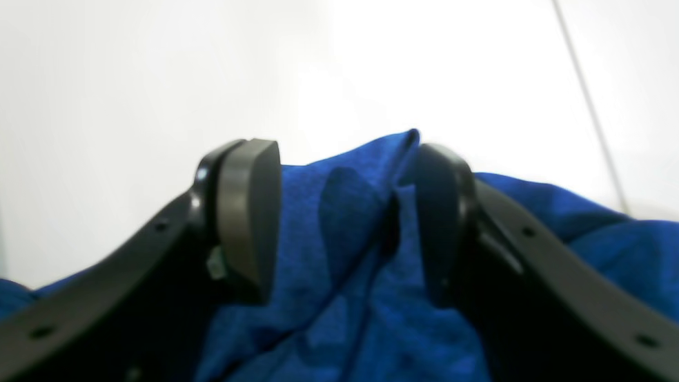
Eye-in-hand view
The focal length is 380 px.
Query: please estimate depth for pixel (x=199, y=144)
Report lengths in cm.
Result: Around 24.0 cm
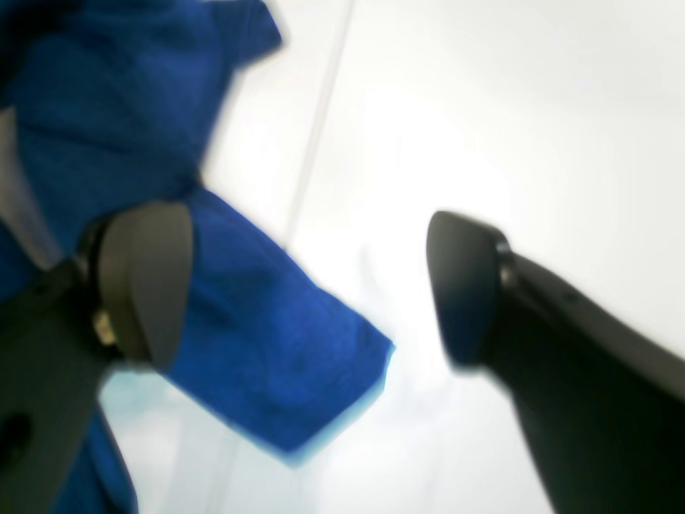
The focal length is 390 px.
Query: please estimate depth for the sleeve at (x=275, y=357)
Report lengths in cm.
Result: Around 17.6 cm
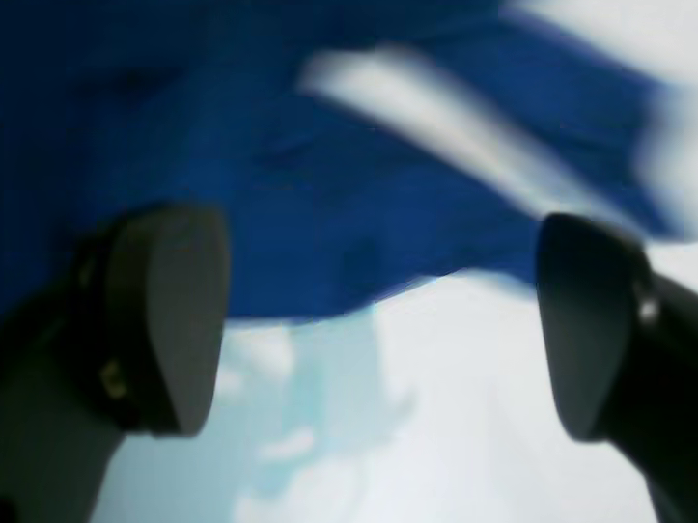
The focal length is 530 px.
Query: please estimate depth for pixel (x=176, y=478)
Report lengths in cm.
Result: Around 22.1 cm
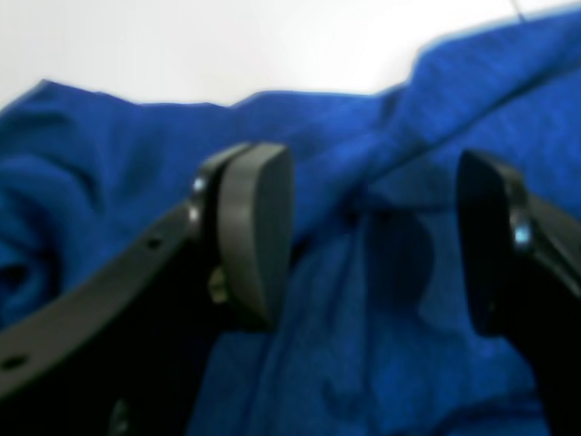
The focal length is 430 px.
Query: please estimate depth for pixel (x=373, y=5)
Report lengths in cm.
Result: Around 18.4 cm
